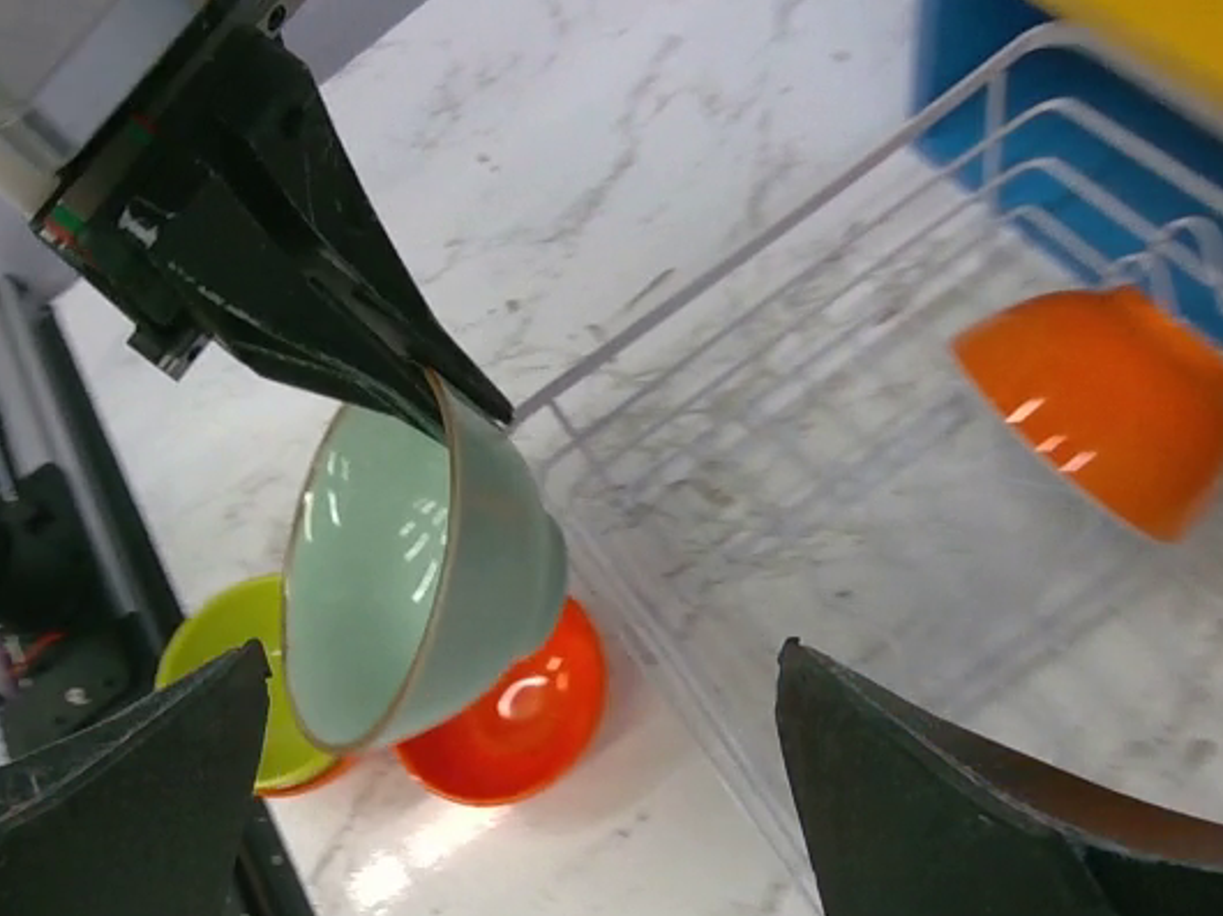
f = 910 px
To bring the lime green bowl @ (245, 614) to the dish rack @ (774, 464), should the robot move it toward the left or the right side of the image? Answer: right
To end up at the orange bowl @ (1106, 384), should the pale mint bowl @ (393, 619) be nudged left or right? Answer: right
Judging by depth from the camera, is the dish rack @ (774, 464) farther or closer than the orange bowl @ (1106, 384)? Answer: farther
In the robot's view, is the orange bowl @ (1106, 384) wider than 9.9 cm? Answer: No
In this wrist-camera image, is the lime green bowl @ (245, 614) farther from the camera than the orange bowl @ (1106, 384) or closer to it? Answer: farther
